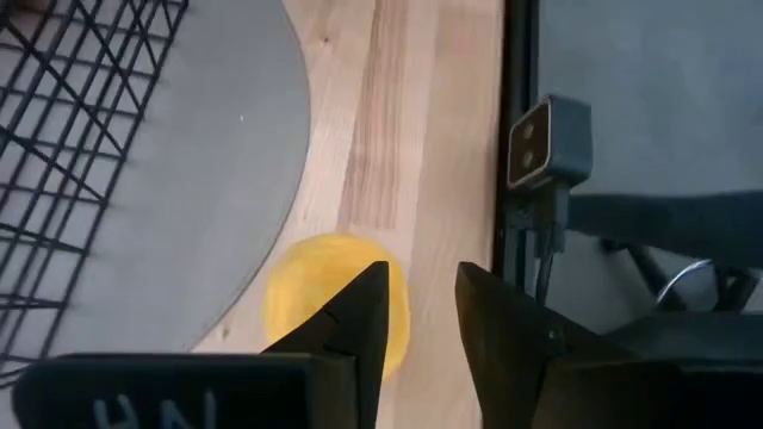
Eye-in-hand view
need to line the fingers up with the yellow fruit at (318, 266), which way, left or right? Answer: left
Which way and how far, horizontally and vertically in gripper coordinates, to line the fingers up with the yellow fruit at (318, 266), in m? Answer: left by 0.041m, down by 0.026m
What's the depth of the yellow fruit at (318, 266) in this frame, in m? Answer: about 0.177m
